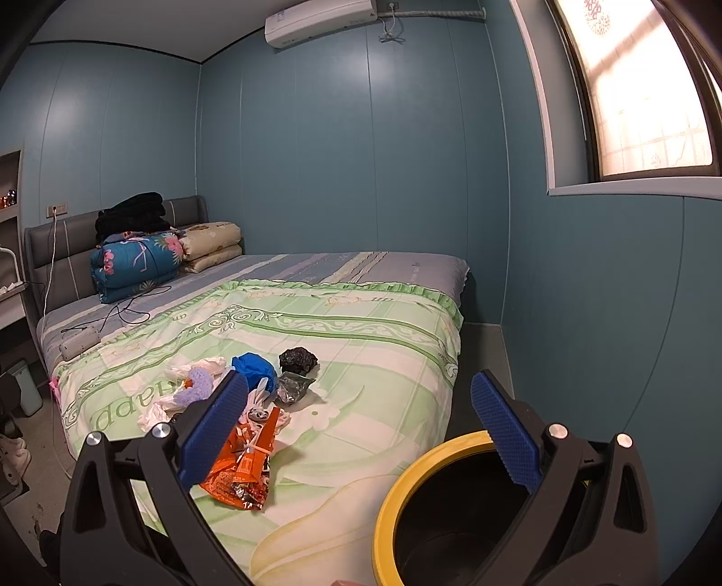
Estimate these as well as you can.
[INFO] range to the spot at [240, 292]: 1.041 m
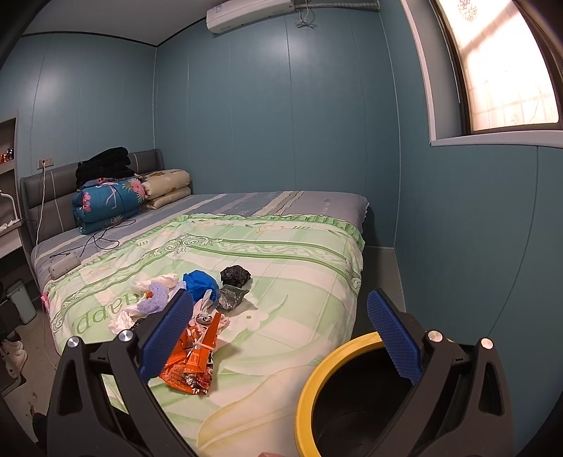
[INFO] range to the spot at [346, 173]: 1.652 m
